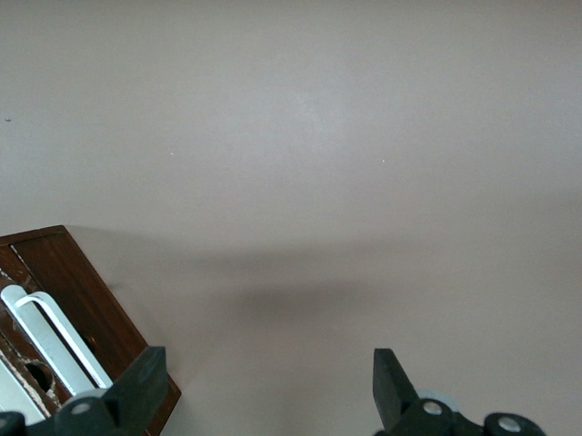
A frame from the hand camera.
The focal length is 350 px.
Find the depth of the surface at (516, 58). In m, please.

0.519m

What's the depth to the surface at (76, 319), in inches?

19.9in

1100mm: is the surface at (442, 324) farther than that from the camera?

no

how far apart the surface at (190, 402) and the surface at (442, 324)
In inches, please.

18.4in

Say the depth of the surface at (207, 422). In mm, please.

642mm

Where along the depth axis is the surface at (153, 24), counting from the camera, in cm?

51.4cm

